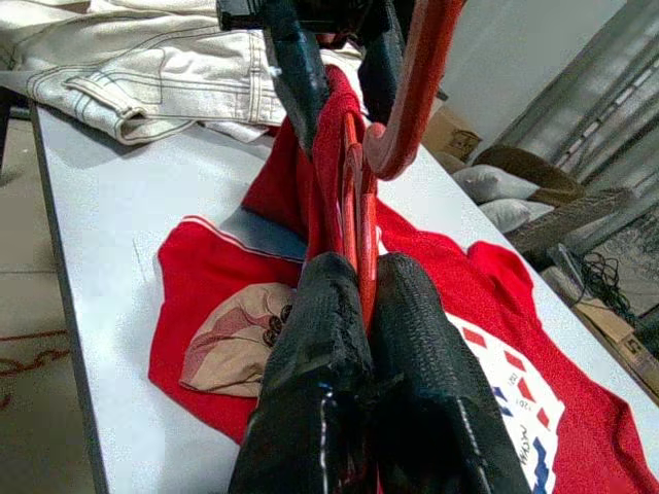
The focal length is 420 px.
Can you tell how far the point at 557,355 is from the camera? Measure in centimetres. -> 47.4 cm
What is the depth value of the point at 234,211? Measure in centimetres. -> 36.1 cm
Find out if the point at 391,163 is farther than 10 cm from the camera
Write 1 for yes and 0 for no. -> 0
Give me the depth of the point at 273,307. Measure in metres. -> 0.263 m
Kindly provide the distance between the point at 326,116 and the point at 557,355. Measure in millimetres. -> 452 mm
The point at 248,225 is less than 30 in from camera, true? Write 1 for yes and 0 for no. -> 1
